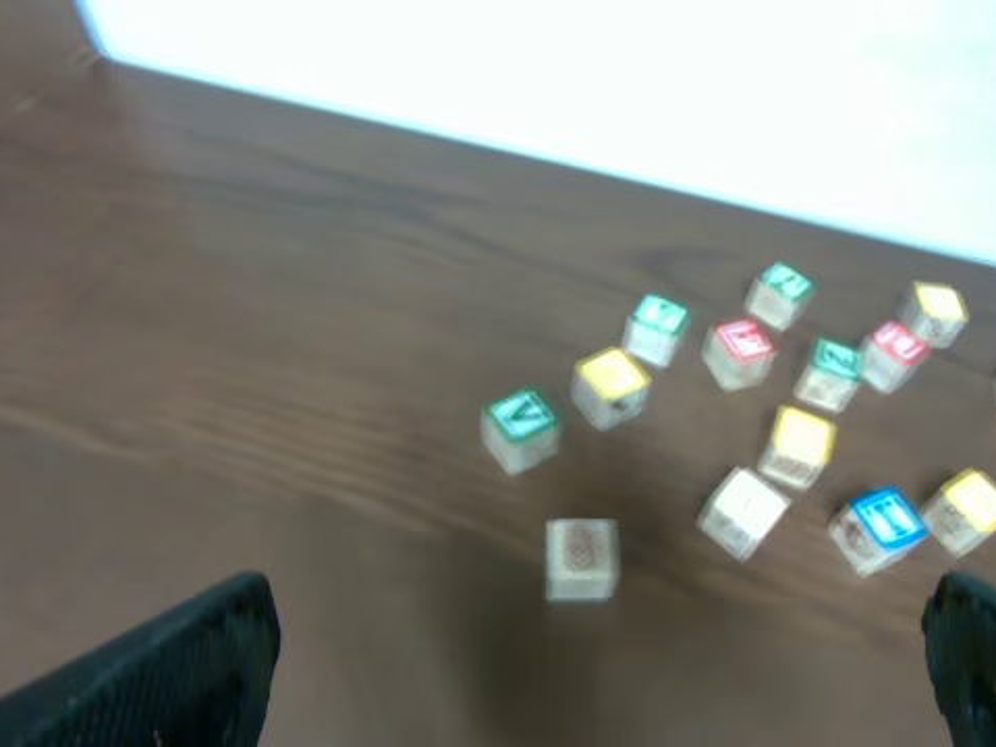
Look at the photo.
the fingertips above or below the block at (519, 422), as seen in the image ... below
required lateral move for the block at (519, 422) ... left
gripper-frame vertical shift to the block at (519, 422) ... down by 0.111 meters
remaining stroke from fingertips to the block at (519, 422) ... 0.245 meters
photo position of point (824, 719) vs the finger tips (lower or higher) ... lower
